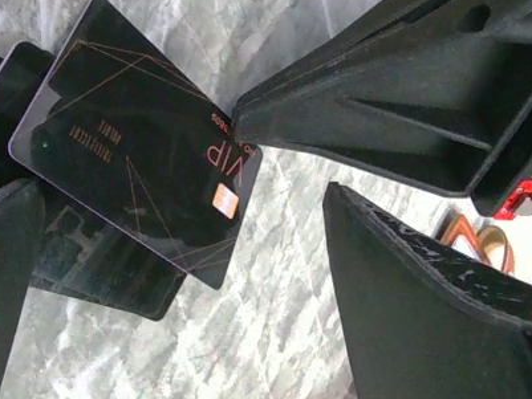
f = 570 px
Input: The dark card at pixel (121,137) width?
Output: ~2.0 inches
